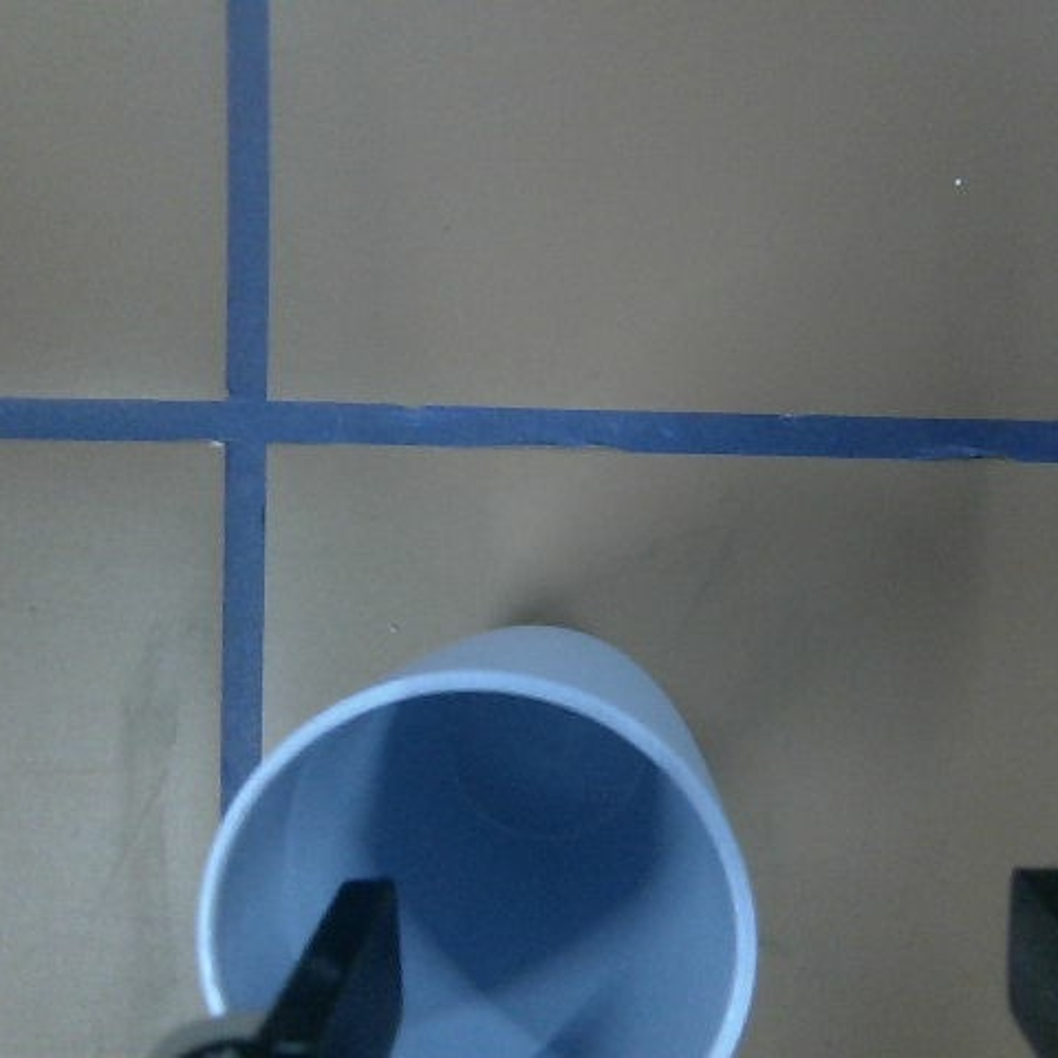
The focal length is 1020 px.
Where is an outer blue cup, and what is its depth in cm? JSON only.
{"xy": [481, 862], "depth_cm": 22.7}
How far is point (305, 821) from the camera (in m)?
0.172
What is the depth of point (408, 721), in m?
0.234
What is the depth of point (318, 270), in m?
0.240
